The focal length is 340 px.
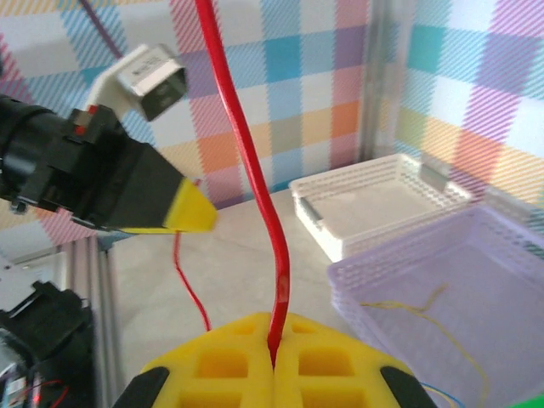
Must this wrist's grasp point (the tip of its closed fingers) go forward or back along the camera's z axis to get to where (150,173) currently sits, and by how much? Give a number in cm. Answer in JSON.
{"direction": "forward", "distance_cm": 11.7}

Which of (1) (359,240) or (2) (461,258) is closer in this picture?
(1) (359,240)

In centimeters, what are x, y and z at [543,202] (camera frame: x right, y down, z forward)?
(47.6, -0.4, 57.1)

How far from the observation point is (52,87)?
565mm

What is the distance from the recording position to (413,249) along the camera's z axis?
0.57m

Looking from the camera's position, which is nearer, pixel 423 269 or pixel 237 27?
pixel 423 269

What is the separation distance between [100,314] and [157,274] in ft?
0.37

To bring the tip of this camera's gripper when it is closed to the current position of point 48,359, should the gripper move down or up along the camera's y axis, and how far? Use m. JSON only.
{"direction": "down", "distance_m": 0.160}

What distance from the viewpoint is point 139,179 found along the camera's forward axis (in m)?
0.21

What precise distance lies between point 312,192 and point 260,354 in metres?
0.68

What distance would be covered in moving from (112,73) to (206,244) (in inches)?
19.64

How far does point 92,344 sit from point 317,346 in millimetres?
536

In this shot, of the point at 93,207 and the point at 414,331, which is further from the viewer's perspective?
the point at 414,331

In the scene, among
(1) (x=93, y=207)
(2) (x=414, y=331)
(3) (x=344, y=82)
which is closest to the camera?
(1) (x=93, y=207)

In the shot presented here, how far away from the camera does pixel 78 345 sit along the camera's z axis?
450 mm

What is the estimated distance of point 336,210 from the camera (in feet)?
2.42

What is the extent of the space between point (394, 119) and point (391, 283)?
0.45m

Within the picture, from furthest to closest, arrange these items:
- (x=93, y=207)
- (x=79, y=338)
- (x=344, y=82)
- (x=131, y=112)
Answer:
(x=344, y=82) > (x=131, y=112) > (x=79, y=338) > (x=93, y=207)

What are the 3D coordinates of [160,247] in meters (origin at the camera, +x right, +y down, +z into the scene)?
(-0.223, 0.088, 0.689)

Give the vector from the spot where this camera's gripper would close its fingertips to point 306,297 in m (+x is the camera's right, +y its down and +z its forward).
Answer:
(0.062, 0.119, 0.463)

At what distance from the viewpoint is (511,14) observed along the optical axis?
1.747 ft

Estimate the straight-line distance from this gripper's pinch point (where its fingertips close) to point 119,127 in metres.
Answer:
0.16

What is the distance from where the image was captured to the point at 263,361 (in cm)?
6.6

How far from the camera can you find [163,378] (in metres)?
0.06

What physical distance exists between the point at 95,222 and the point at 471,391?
47.4 cm

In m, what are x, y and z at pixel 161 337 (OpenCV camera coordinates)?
(-0.165, 0.205, 0.513)

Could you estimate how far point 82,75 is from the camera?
0.58 meters
